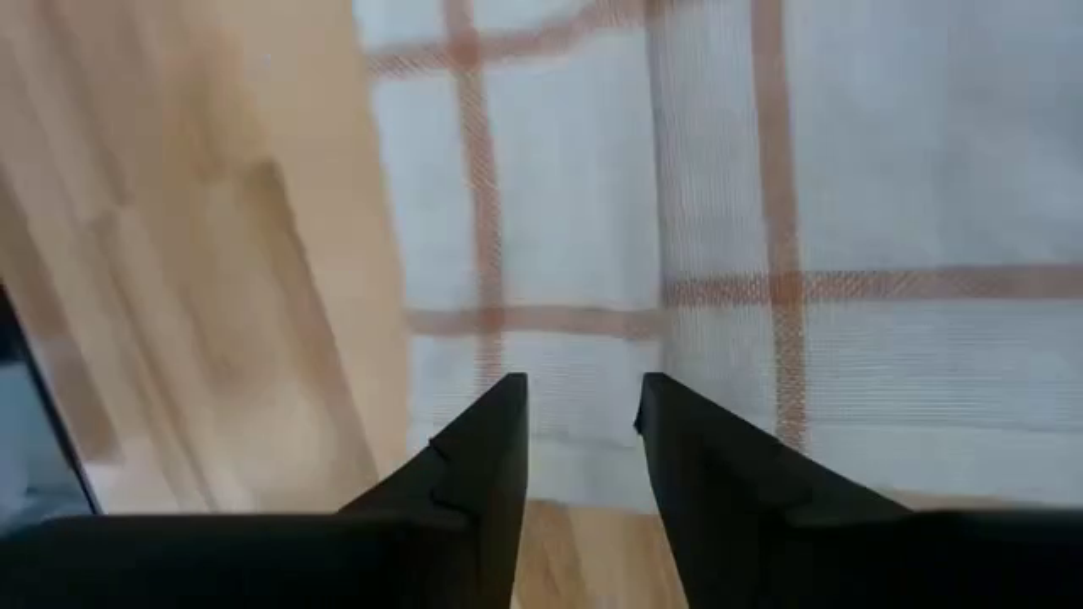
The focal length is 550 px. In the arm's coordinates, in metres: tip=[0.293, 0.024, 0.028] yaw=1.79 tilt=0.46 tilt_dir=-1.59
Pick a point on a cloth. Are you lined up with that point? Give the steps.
Cloth: pixel (735, 193)
Going straight down, the gripper lands at: (645, 339)
Offset right in the image ≈ 0.020 m
Offset up in the image ≈ 0.039 m
Image right, in the arm's axes = (cos(yaw), sin(yaw)) = (cos(1.79), sin(1.79)) = (-0.217, 0.976)
Image up, in the arm's axes = (-sin(yaw), cos(yaw)) = (-0.976, -0.217)
Move = offset right * image right + offset up * image up = 0.020 * (-0.217, 0.976) + 0.039 * (-0.976, -0.217) = (-0.042, 0.011) m
New position = tip + move = (0.293, 0.024) + (-0.042, 0.011) = (0.251, 0.035) m
Length of the move = sqrt((-0.042)^2 + 0.011^2) = 0.043 m
Lined up (within 0.02 m)? 0.043 >= 0.02, so no
